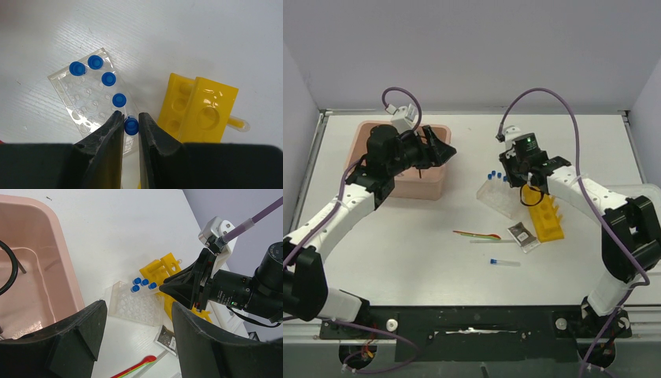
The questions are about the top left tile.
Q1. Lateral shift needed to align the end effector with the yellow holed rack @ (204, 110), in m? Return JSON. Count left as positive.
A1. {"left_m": -0.068}

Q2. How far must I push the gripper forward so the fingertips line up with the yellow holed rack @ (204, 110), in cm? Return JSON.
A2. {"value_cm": 0.7}

